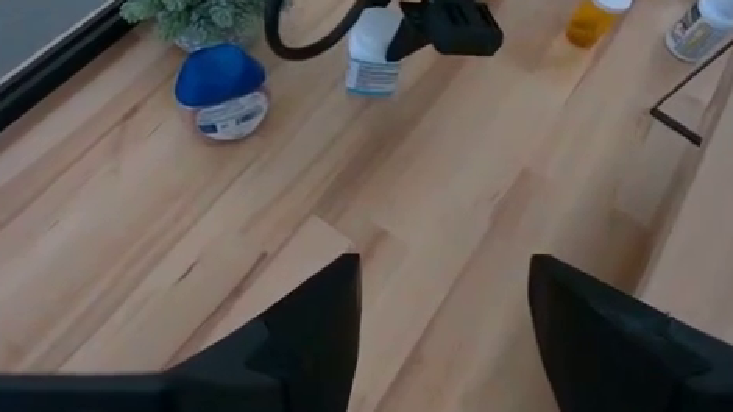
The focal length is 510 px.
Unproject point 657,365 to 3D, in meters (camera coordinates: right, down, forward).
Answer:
(0.036, 0.020, 0.061)

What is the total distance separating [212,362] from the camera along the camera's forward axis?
63mm

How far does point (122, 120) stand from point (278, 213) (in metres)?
0.163

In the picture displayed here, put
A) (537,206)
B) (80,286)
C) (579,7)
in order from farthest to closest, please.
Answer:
1. (579,7)
2. (537,206)
3. (80,286)

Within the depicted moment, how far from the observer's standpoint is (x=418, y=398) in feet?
1.326

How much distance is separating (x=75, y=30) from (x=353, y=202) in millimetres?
298

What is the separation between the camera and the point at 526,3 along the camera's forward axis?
568 millimetres

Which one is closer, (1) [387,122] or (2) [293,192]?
(2) [293,192]

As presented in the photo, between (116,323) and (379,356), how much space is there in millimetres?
205

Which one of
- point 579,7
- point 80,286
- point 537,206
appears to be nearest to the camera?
point 80,286

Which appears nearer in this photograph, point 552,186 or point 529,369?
point 529,369

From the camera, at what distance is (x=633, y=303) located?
0.259 feet

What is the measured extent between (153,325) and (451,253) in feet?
0.819

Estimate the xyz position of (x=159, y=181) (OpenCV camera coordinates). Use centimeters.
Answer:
(-17.6, -2.1, 44.6)

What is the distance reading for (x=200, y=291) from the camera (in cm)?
41.7

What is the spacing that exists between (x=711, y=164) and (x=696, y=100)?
0.264 m

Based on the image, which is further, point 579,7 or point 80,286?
point 579,7

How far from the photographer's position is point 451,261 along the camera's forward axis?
448 millimetres

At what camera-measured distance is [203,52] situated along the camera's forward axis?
38.7 centimetres

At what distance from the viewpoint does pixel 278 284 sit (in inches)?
16.73

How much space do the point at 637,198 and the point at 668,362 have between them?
49.3 centimetres

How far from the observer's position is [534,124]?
0.510 meters

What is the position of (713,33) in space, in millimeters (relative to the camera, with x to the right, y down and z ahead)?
(381, -189, 518)
